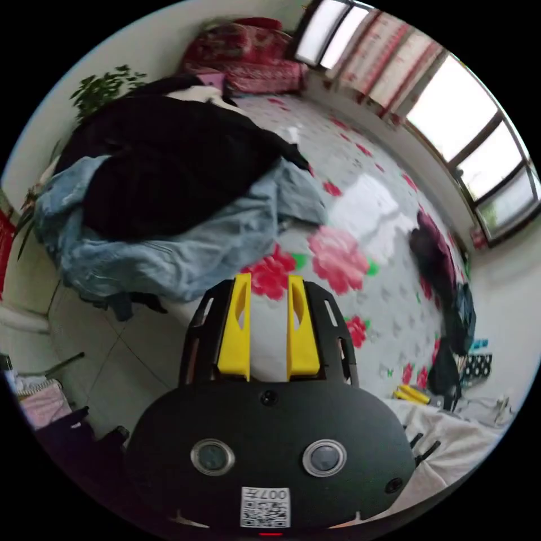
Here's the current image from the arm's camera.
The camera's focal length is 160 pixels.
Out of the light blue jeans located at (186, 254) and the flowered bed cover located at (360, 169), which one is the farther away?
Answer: The flowered bed cover
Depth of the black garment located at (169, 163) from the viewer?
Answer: About 0.179 metres
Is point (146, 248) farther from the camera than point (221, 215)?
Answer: No
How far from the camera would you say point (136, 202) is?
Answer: About 0.180 metres
